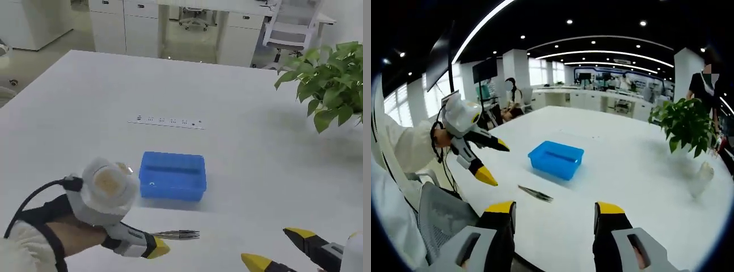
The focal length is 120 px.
| deeper object, the surface at (473, 188) vs the blue rectangular container at (557, 158) | The blue rectangular container at (557, 158) |
| estimated depth of the surface at (640, 161) | 16.1 inches |
| measured depth of the surface at (620, 82) | 167.5 inches |
| less depth (the surface at (639, 141) vs the surface at (485, 116)) | The surface at (639, 141) |
| the surface at (546, 110) z distance from camera | 45.4 inches |
| true distance the surface at (640, 161) to the blue rectangular container at (557, 158) | 14.0 inches |
| range to the surface at (474, 98) | 137.1 inches |
